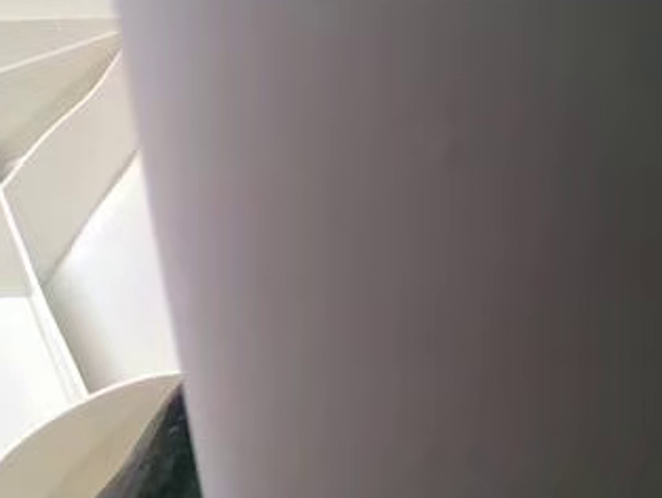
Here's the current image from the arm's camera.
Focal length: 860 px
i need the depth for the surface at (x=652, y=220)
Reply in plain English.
Around 4.6 centimetres.
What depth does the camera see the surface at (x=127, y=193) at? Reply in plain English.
Estimated at 32.7 centimetres.
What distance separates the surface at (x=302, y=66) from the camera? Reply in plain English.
Roughly 4.8 centimetres.
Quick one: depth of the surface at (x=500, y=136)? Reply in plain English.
Roughly 4.5 centimetres.
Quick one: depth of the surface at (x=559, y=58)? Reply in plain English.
Estimated at 4.3 centimetres.
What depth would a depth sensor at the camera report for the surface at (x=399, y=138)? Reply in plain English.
4.7 centimetres.
